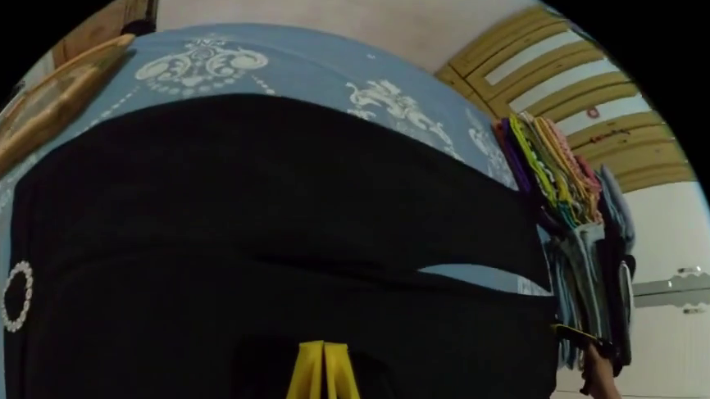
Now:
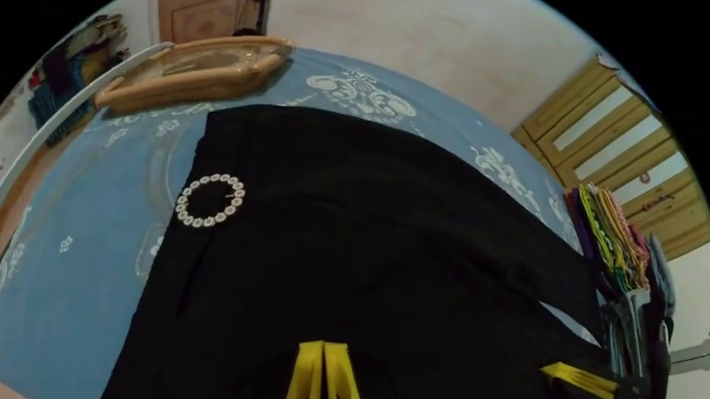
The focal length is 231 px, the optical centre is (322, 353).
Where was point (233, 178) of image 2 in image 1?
[26, 264]
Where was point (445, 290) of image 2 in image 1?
[245, 311]
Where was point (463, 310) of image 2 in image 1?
[283, 328]
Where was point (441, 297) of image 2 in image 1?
[239, 324]
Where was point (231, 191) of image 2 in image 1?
[25, 281]
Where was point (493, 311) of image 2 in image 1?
[343, 309]
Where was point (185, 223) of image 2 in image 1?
[8, 329]
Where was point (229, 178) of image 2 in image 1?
[24, 265]
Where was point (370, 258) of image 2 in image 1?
[134, 311]
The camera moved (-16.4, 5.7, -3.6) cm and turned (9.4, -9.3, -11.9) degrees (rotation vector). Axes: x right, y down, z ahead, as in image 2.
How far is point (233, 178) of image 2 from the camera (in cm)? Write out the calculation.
Same point in image 1: (26, 264)
Lens distortion: too large to triangulate
Estimated depth ≈ 19.2 cm
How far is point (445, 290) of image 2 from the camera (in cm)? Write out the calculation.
Same point in image 1: (245, 311)
Lens distortion: too large to triangulate
Estimated depth ≈ 22.9 cm
